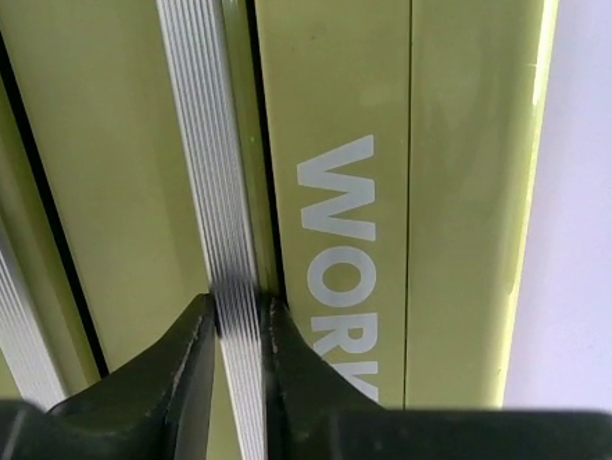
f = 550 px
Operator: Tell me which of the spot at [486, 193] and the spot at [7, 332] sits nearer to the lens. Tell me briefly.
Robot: Should be the spot at [486, 193].
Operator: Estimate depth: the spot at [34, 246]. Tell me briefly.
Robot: 5.6 in, roughly.
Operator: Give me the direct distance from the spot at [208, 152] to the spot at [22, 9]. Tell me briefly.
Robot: Approximately 2.0 in.
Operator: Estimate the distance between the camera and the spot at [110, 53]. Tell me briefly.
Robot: Roughly 4.6 in from the viewpoint.
